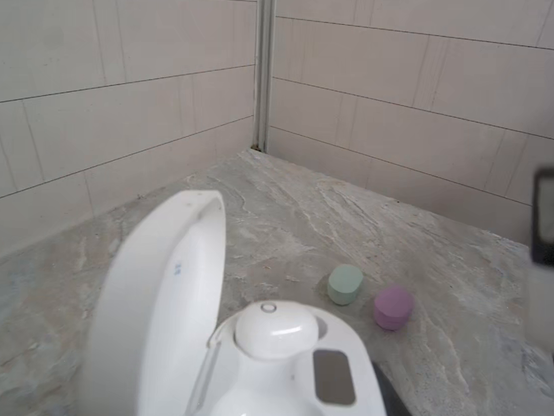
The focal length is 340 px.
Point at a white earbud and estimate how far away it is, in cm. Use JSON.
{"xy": [263, 329], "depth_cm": 8.1}
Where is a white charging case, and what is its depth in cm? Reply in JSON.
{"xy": [257, 393], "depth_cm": 7.1}
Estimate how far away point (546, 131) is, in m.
0.595
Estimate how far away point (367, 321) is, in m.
0.433
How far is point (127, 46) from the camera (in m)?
0.574
